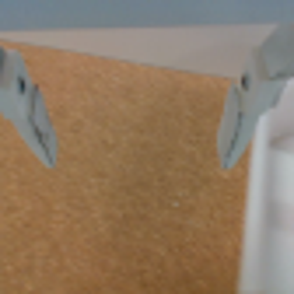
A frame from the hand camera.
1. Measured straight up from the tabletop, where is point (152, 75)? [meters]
0.000 metres.
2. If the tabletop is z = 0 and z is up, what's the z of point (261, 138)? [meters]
0.098 metres.
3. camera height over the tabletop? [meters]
0.376 metres.
